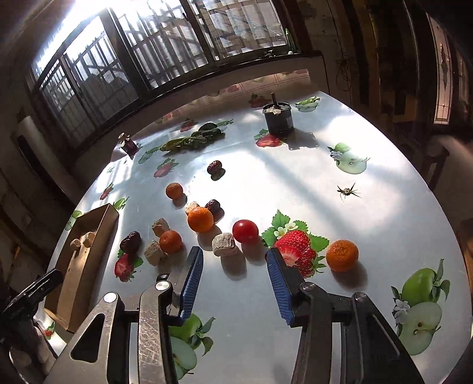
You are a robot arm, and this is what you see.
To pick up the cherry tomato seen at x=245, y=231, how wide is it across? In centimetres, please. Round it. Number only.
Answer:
3
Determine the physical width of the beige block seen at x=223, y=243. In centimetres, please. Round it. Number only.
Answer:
3
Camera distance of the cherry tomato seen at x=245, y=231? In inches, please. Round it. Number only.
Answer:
8
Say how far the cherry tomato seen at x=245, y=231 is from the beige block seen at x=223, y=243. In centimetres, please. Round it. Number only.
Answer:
3
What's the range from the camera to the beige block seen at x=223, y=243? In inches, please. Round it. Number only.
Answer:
8
